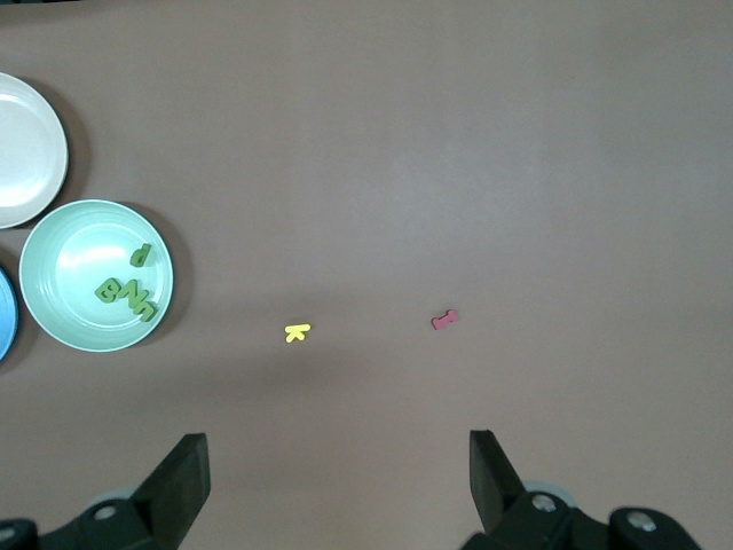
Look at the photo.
The camera sees the spot at (473, 277) at a depth of 60 cm.
In this image, the depth of the spot at (715, 505) is roughly 63 cm.
The distance separating the spot at (207, 83) and the spot at (362, 50) is roughly 21 cm.
